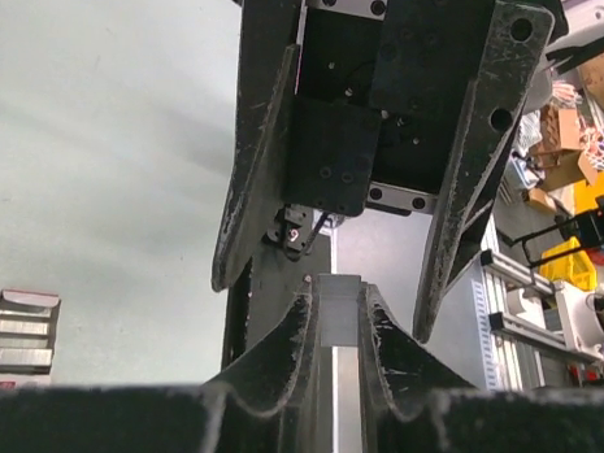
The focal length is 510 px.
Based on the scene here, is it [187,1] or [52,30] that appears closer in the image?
[52,30]

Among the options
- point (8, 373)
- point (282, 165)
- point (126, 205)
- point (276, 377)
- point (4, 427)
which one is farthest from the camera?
point (126, 205)

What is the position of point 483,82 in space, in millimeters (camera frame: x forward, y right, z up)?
(166, 61, 49)

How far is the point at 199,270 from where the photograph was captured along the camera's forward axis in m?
0.49

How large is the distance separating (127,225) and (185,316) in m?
0.10

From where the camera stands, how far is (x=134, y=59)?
0.52 metres

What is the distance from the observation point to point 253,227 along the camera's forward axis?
184mm

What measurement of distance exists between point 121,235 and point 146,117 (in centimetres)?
12.9

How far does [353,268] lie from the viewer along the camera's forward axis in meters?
0.64

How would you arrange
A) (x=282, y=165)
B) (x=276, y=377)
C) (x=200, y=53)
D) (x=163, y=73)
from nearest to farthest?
1. (x=276, y=377)
2. (x=282, y=165)
3. (x=163, y=73)
4. (x=200, y=53)

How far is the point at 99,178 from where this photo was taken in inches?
18.00

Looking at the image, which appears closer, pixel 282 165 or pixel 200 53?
pixel 282 165

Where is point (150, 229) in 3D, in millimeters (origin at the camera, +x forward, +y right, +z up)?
(473, -137, -2)

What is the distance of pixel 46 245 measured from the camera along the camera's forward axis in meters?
0.41

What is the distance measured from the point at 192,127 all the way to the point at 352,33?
14.92 inches

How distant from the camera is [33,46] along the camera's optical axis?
0.46 meters

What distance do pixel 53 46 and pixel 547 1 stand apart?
416 millimetres

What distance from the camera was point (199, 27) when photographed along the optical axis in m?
0.60

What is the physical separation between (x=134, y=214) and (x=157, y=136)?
0.295ft

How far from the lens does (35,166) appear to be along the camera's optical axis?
42.6 cm

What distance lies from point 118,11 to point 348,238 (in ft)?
1.19

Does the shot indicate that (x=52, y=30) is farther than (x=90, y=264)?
Yes

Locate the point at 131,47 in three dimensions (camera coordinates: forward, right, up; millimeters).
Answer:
(526, -172, 182)
